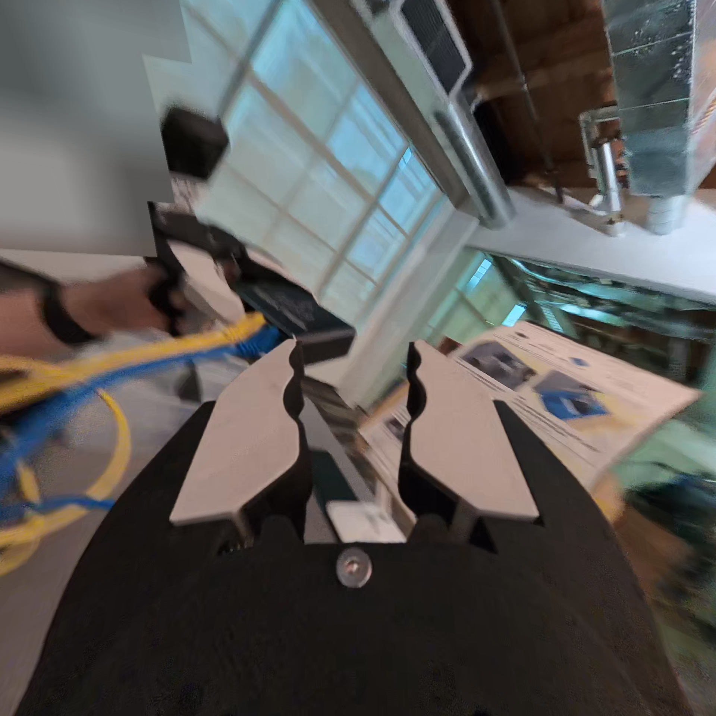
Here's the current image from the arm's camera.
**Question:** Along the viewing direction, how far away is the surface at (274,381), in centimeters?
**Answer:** About 10.0 centimeters

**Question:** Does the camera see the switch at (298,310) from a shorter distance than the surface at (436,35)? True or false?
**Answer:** True

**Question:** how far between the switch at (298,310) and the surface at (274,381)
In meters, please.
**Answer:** About 0.133 meters

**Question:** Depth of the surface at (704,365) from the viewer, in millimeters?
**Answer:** About 3910 millimeters

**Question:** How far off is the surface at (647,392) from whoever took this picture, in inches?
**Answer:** About 17.0 inches

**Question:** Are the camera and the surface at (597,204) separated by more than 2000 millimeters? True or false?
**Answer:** True

